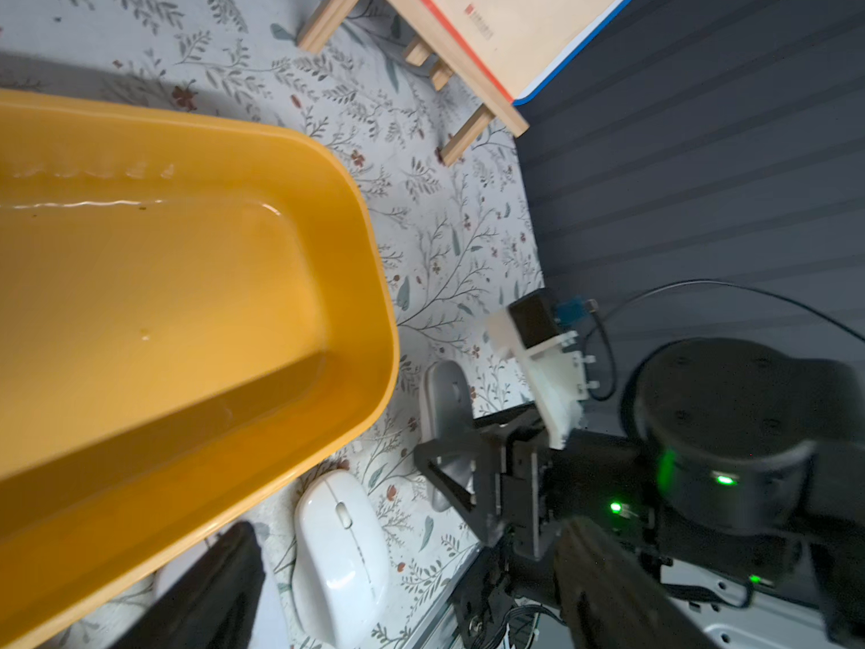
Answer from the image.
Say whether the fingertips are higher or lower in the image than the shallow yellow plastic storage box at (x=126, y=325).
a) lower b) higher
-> a)
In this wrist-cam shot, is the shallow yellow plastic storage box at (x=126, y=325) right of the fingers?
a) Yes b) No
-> b)
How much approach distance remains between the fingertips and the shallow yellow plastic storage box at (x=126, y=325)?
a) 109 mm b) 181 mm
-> a)
